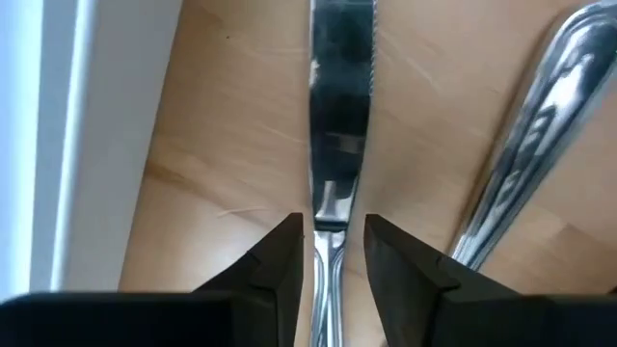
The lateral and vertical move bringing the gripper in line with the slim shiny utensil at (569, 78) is sixty-four millimetres to the right and fifty millimetres up.
